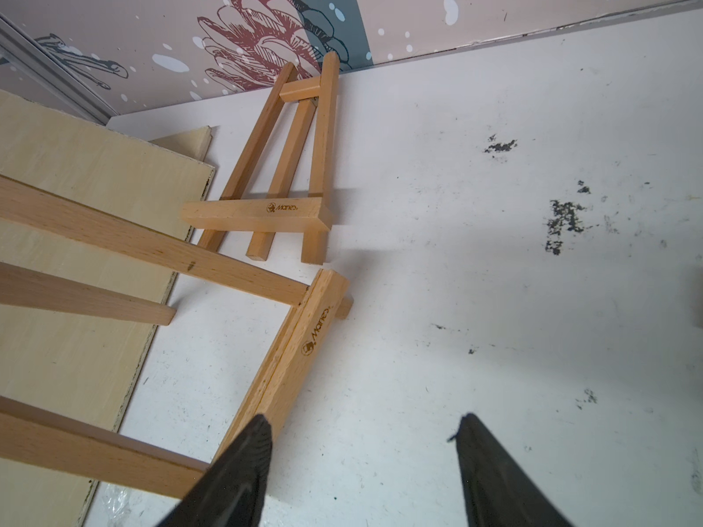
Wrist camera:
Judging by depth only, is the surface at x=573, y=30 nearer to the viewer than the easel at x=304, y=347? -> nope
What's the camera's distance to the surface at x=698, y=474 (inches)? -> 6.2 inches from the camera.
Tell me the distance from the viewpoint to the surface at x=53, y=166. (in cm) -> I'd say 37.1 centimeters.
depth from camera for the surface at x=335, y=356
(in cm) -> I'd estimate 26.3 centimeters.
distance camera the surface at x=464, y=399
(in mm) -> It's about 214 millimeters away.
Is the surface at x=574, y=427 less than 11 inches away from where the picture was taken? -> yep
